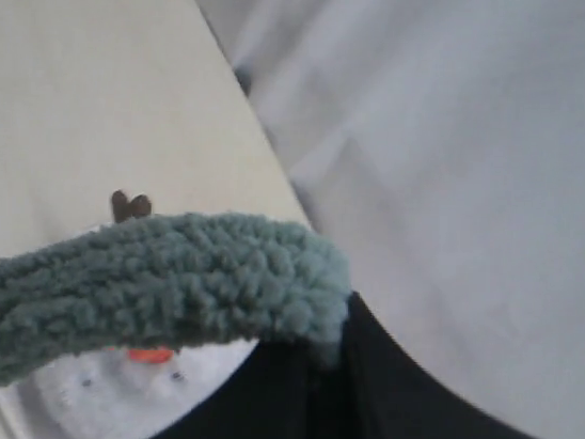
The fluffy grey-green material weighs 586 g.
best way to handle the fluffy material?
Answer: Pinch a fold and lift gently.
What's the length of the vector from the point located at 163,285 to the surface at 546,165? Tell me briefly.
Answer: About 495mm, straight-line.
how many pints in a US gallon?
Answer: There are 8 US pints in a US gallon.
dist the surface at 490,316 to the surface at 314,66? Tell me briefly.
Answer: It's about 362mm.
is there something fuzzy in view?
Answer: Yes, there's a fuzzy grey-green piece of material in view.
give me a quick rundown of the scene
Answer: A fluffy grey-green piece of material crosses the left side, partly covering a whitish item with red and brown details. A pale beige surface is behind it on the left, and a smooth grey-white area fills the right. Something dark sits at the bottom, and the image is rather blurry.
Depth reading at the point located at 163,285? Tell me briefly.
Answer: 92mm.
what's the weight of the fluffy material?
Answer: The fluffy grey-green material weighs 586 g.
